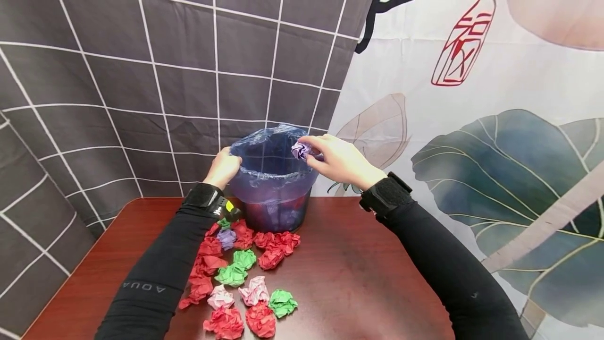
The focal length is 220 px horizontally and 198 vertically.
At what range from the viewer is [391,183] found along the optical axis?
0.366 metres

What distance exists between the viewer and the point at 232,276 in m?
0.500

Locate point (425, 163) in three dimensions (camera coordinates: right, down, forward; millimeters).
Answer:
(433, -24, 757)

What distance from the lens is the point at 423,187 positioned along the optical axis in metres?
0.804

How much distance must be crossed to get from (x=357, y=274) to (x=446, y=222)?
405 millimetres

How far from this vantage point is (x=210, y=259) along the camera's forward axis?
51.5cm

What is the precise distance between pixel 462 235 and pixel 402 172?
0.883 feet

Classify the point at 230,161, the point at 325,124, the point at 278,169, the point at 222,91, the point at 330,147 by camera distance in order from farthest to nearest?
the point at 278,169
the point at 325,124
the point at 222,91
the point at 230,161
the point at 330,147

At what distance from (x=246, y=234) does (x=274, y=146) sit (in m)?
0.284

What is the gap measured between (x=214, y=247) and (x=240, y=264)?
0.086 meters

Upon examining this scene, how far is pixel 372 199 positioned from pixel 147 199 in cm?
70.0

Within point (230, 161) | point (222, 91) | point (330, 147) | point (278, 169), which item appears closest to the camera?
point (330, 147)

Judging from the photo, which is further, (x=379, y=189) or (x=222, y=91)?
(x=222, y=91)

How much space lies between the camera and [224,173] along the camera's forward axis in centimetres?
44.4

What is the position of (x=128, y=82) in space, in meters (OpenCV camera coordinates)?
(-0.361, -0.207, 0.471)

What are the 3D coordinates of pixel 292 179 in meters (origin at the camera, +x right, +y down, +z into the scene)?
(-0.014, 0.022, 0.475)

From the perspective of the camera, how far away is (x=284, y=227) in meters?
0.619

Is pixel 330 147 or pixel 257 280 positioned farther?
pixel 257 280

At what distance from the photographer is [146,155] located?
609 millimetres

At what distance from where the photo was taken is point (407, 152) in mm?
720

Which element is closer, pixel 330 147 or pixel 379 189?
pixel 379 189

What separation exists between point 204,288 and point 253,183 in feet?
0.883

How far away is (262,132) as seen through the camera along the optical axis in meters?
0.626
